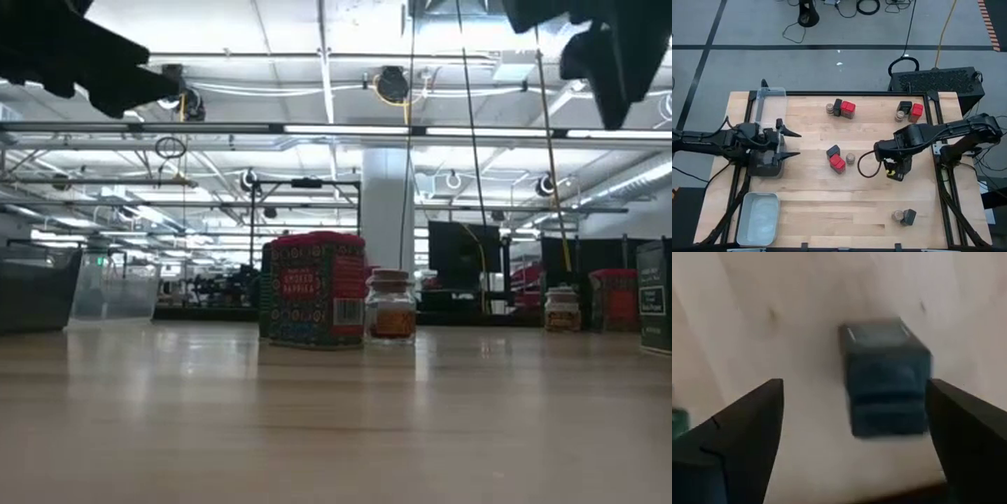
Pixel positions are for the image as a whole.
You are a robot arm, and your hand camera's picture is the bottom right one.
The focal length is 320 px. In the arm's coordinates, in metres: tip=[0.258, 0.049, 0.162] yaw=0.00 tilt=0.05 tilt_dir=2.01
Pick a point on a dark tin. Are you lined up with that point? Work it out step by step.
Dark tin: at (884, 378)
Where the gripper would land: (842, 297)
Gap right in the picture ≈ 0.027 m
Gap up in the picture ≈ -0.037 m
Picture right, in the arm's axes = (cos(yaw), sin(yaw)) = (cos(0.00), sin(0.00)) = (1.000, 0.000)
Picture up, in the arm's axes = (-sin(yaw), cos(yaw)) = (0.000, 1.000)
Move = gap right × picture right + gap up × picture up = 0.027 × (1.000, 0.000) + (-0.037) × (0.000, 1.000) = (0.027, -0.037) m
Goal = tip + move = (0.258, 0.049) + (0.027, -0.037) = (0.285, 0.012) m
Length of the move = √(0.027² + (-0.037)²) = 0.046 m
Lined up (within 0.02 m)? 0.046 ≥ 0.02, so no
